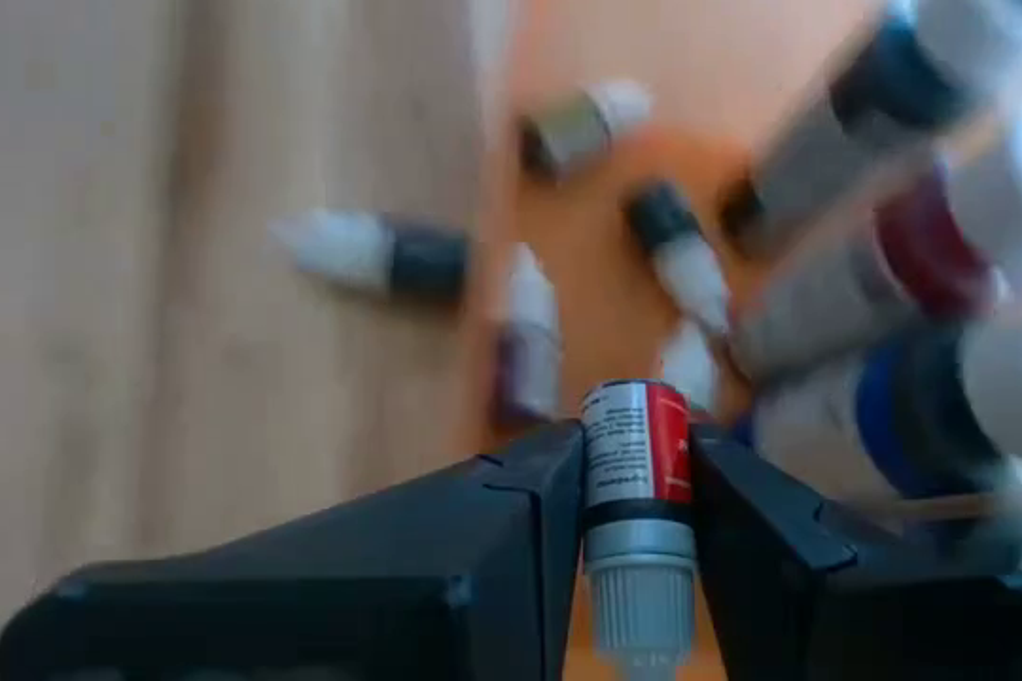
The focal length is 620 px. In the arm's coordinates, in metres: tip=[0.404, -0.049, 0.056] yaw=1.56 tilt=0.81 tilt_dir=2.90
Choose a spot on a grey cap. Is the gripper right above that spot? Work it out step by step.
Grey cap: at (631, 566)
Where the gripper would land: (640, 446)
Error right in the image ≈ -0.007 m
Error up in the image ≈ -0.021 m
Image right, in the arm's axes = (cos(yaw), sin(yaw)) = (cos(1.56), sin(1.56)) = (0.011, 1.000)
Image up, in the arm's axes = (-sin(yaw), cos(yaw)) = (-1.000, 0.011)
Move = error right · image right + error up · image up = -0.007 · (0.011, 1.000) + (-0.021) · (-1.000, 0.011) = (0.021, -0.007) m
Target = tip + move = (0.404, -0.049) + (0.021, -0.007) = (0.425, -0.056) m
Length of the move = √(0.021² + (-0.007)²) = 0.022 m
Lined up (within 0.02 m)? 0.022 ≥ 0.02, so no
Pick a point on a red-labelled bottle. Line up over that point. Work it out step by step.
Red-labelled bottle: at (631, 445)
Where the gripper would land: (640, 446)
Error right in the image ≈ -0.006 m
Error up in the image ≈ -0.004 m
Image right, in the arm's axes = (cos(yaw), sin(yaw)) = (cos(1.56), sin(1.56)) = (0.011, 1.000)
Image up, in the arm's axes = (-sin(yaw), cos(yaw)) = (-1.000, 0.011)
Move = error right · image right + error up · image up = -0.006 · (0.011, 1.000) + (-0.004) · (-1.000, 0.011) = (0.004, -0.006) m
Target = tip + move = (0.404, -0.049) + (0.004, -0.006) = (0.408, -0.055) m
Length of the move = √(0.004² + (-0.006)²) = 0.007 m
Already lined up (within 0.02 m)? 0.007 < 0.02, so yes
